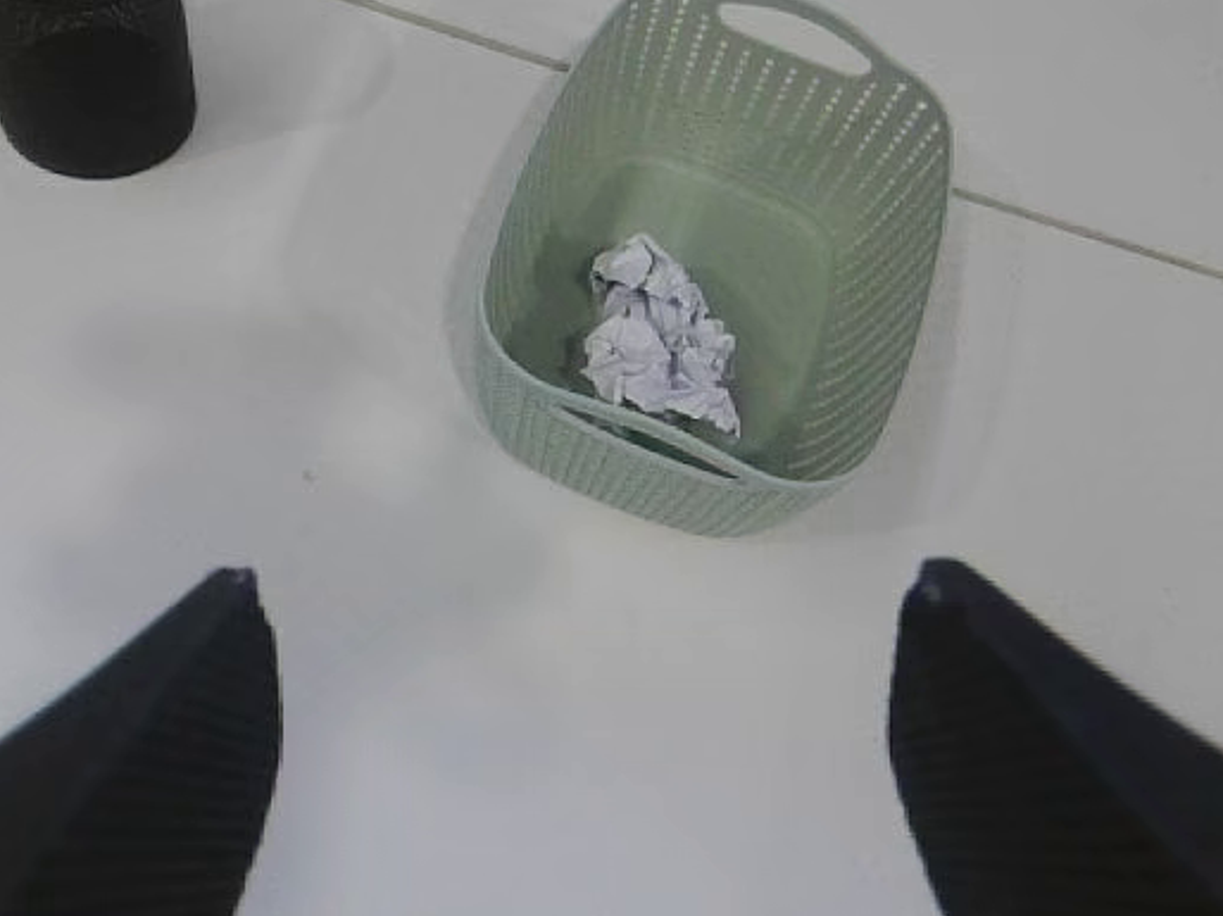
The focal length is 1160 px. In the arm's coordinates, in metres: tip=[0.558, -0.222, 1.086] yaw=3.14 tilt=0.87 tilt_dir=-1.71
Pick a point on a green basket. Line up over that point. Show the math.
Green basket: at (791, 177)
Where the gripper would land: (413, 805)
Offset right in the image ≈ 0.160 m
Offset up in the image ≈ 0.270 m
Image right, in the arm's axes = (cos(yaw), sin(yaw)) = (cos(3.14), sin(3.14)) = (-1.000, 0.002)
Image up, in the arm's axes = (-sin(yaw), cos(yaw)) = (-0.002, -1.000)
Move = offset right × image right + offset up × image up = 0.160 × (-1.000, 0.002) + 0.270 × (-0.002, -1.000) = (-0.161, -0.270) m
Goal = tip + move = (0.558, -0.222) + (-0.161, -0.270) = (0.397, -0.492) m
Distance to move = √((-0.161)² + (-0.270)²) = 0.314 m
Lined up already (within 0.02 m)? 0.314 ≥ 0.02, so no
